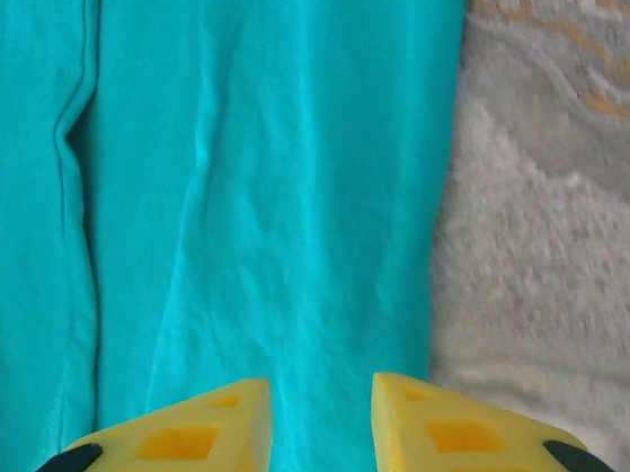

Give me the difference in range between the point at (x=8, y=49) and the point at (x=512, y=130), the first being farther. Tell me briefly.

9.8 cm, approximately.

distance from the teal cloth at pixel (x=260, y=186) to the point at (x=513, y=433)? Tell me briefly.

Best guess: 9.7 cm.

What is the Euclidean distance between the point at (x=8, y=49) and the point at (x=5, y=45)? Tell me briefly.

0.4 cm

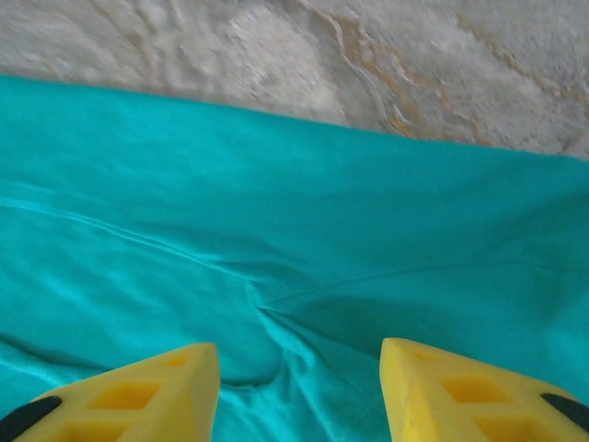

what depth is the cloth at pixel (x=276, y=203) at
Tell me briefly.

Somewhere near 17.1 cm.

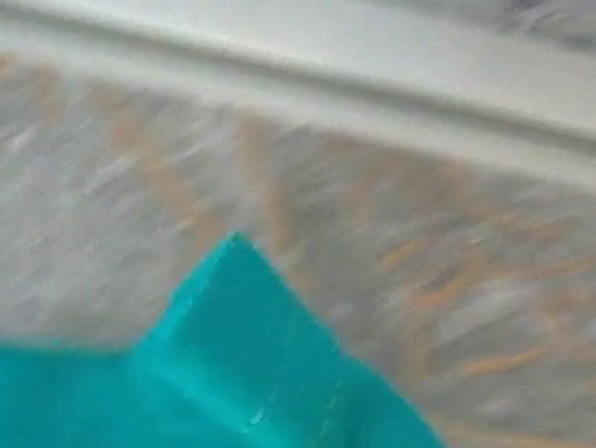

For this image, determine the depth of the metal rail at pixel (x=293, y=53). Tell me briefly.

Maybe 18.3 cm.

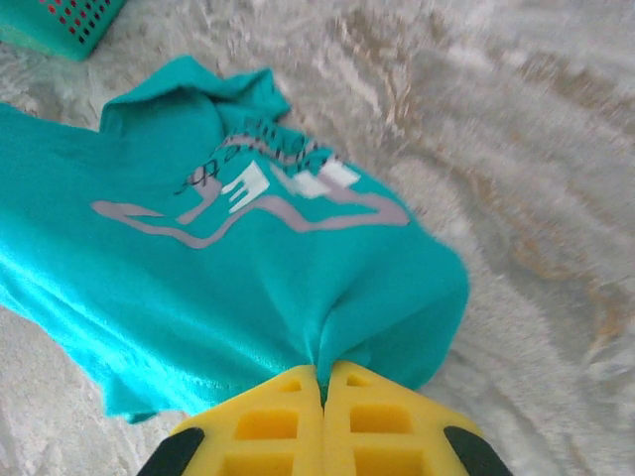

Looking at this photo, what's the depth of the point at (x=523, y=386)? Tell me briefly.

About 21.3 cm.

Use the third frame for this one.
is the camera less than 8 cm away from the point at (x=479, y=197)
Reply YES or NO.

NO

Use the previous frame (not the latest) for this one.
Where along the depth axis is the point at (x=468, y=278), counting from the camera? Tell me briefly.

Close to 15.9 cm.

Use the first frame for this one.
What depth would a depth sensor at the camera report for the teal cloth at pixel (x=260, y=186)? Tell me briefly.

Looks like 13.8 cm.

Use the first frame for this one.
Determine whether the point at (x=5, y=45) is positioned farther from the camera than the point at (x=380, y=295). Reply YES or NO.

YES

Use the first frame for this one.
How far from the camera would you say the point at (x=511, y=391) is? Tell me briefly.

I'd estimate 11.1 cm.

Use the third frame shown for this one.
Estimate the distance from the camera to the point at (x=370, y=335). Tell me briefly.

Somewhere near 15.7 cm.

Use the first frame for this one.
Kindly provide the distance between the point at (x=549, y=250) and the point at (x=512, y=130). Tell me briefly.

Just about 3.1 cm.

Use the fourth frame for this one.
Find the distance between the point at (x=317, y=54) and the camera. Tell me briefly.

Roughly 33.4 cm from the viewpoint.

